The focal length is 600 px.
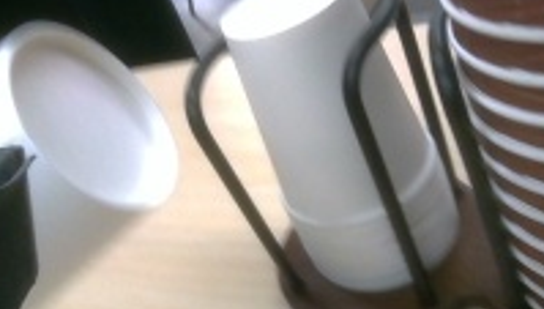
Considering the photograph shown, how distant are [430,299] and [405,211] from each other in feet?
0.130

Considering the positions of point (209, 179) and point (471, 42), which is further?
point (209, 179)

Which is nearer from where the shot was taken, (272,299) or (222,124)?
(272,299)

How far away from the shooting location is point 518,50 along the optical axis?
16.0cm

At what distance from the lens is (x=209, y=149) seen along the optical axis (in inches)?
9.55

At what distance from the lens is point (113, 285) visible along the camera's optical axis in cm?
37.1

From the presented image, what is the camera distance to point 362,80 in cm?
22.4

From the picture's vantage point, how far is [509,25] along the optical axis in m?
0.155

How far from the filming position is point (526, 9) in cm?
15.0

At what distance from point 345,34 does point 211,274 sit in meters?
0.179

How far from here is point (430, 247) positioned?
26.5 centimetres

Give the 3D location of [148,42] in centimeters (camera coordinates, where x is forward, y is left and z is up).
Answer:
(156.0, 32.9, 29.9)

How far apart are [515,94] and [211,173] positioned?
282 millimetres

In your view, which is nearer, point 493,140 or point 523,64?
point 523,64

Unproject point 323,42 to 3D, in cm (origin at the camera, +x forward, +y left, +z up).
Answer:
(21.5, -1.8, 4.1)

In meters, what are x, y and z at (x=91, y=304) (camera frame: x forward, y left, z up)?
(0.365, 0.111, -0.092)

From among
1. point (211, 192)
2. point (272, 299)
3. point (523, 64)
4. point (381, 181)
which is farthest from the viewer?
point (211, 192)

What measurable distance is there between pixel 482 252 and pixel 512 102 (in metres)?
0.115

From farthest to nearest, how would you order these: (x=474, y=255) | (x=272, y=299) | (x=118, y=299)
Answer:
(x=118, y=299) → (x=272, y=299) → (x=474, y=255)

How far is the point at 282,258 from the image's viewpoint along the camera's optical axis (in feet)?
0.924

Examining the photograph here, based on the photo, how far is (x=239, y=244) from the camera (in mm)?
355

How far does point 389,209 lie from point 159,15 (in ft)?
4.526
